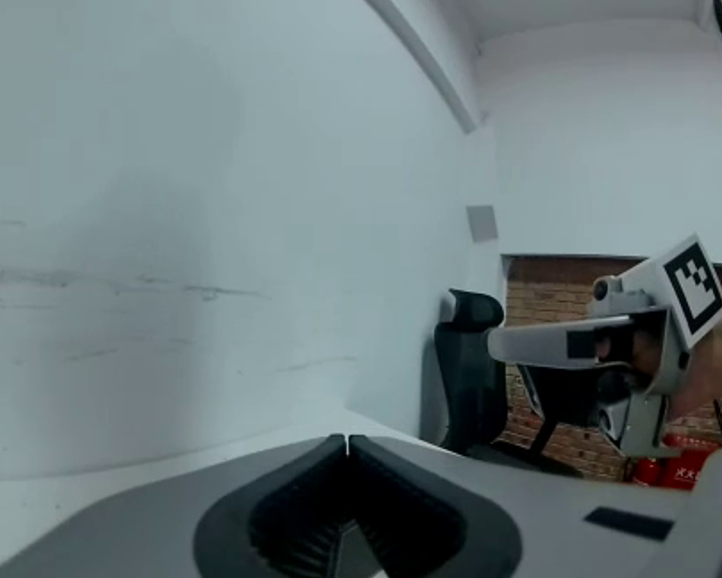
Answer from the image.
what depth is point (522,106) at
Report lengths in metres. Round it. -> 1.37
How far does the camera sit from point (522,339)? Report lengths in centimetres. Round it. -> 18
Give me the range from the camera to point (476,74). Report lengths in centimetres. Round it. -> 155
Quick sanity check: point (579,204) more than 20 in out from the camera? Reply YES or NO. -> YES
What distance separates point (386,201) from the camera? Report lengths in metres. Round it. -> 0.79
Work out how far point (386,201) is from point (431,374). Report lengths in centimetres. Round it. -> 73
